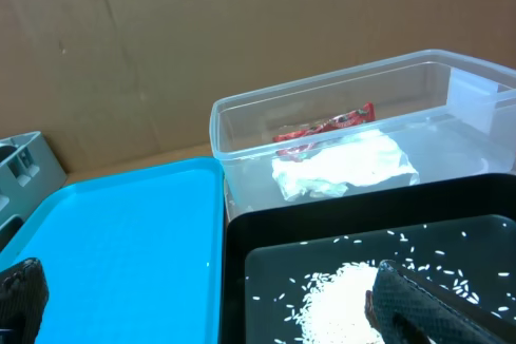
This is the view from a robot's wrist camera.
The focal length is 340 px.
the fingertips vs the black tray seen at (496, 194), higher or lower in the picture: lower
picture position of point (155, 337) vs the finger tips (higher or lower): lower
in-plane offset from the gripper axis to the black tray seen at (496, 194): 26 centimetres right, 9 centimetres down
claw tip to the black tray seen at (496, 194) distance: 34 centimetres
